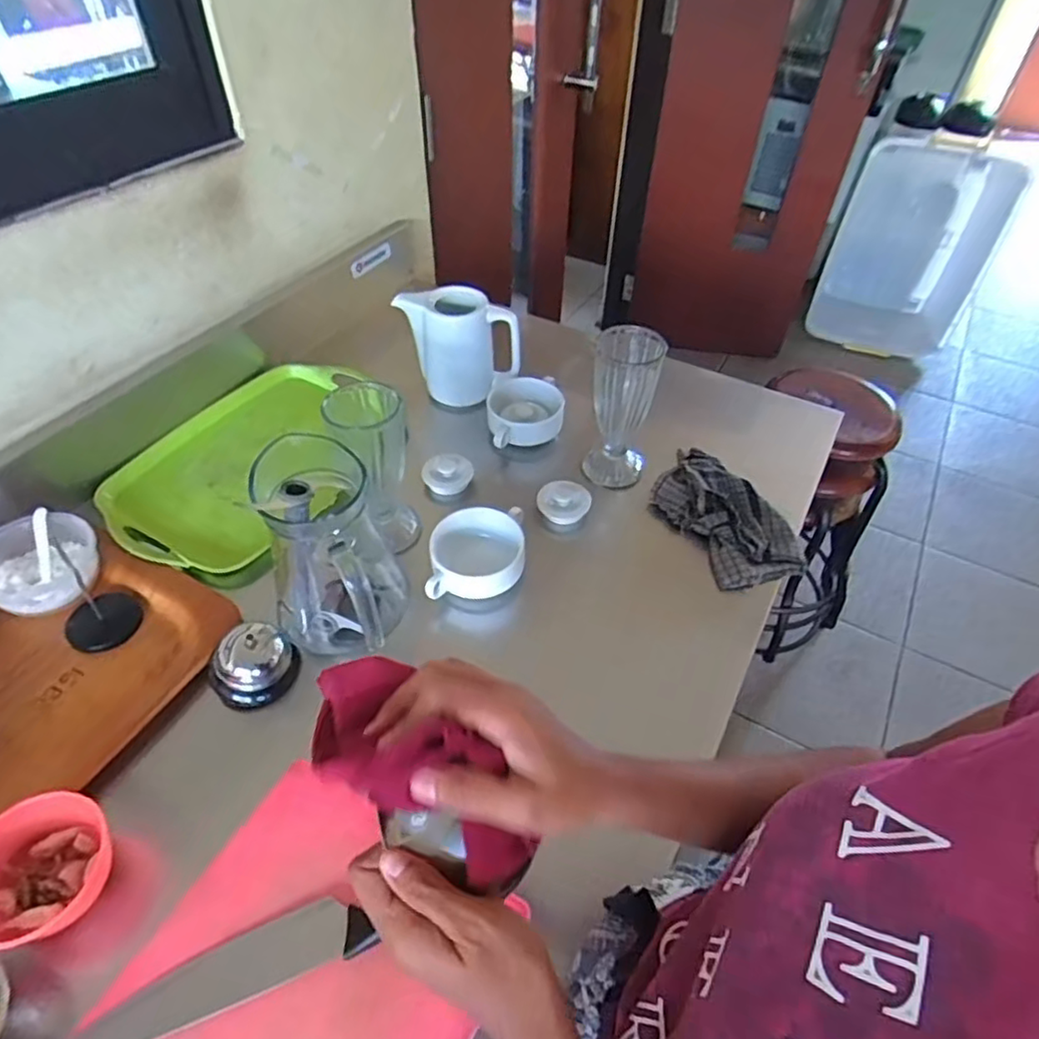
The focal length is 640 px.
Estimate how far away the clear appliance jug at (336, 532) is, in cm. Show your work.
Endpoints: (299, 432), (353, 658)
Actual size ≈ 22.4 cm
Size in the image = sqrt((353 - 299)^2 + (658 - 432)^2) = 232 px
Distance = focal length * actual size / size in the image = 640 * 22.4 / 232 = 61.8 cm
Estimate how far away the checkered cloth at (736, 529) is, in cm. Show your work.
Endpoints: (678, 450), (788, 577)
Actual size ≈ 20.8 cm
Size in the image = sqrt((788 - 678)^2 + (577 - 450)^2) = 168 px
Distance = focal length * actual size / size in the image = 640 * 20.8 / 168 = 79.2 cm
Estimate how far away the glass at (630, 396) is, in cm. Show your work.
Endpoints: (637, 325), (604, 488)
Actual size ≈ 21.0 cm
Size in the image = sqrt((637 - 604)^2 + (488 - 325)^2) = 166 px
Distance = focal length * actual size / size in the image = 640 * 21.0 / 166 = 81.0 cm
